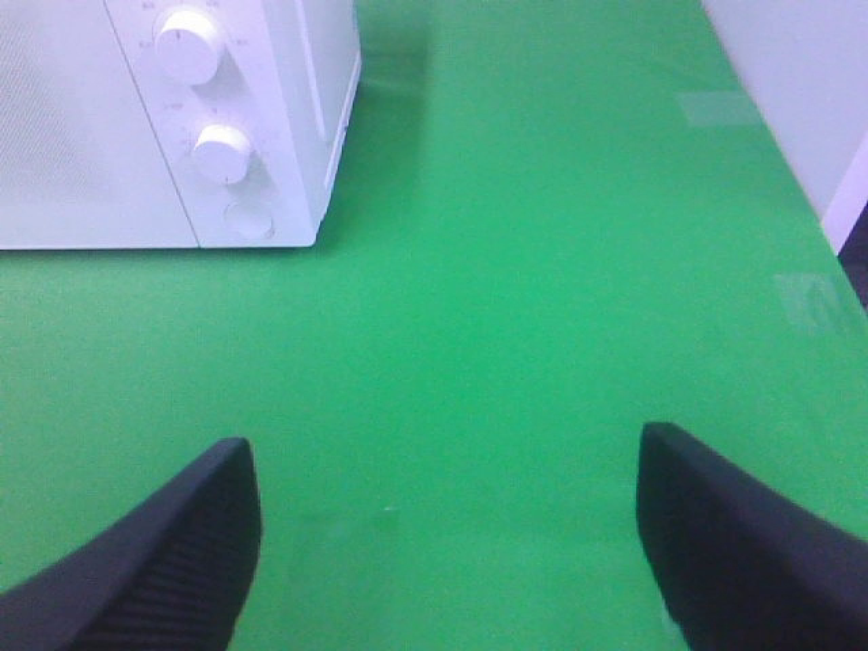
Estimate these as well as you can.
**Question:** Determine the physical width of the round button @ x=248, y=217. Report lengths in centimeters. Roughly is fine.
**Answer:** 3cm

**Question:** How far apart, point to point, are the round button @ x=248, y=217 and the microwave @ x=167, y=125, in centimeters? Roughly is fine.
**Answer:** 9cm

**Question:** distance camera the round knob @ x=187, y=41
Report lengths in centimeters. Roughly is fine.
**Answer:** 39cm

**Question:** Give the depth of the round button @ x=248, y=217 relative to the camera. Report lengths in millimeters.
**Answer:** 507mm

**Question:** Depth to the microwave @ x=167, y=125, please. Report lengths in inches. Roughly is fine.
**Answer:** 18in

